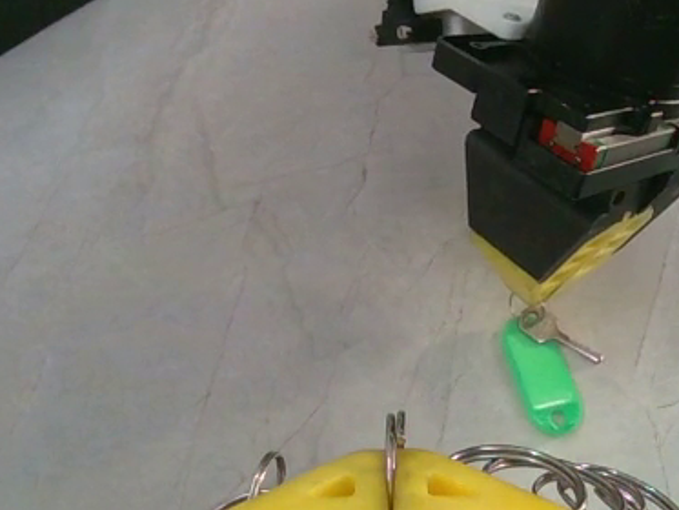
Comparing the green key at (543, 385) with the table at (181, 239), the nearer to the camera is the green key.
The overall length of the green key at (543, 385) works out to five centimetres.
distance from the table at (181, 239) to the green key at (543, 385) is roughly eighteen centimetres
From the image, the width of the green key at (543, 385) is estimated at two centimetres.
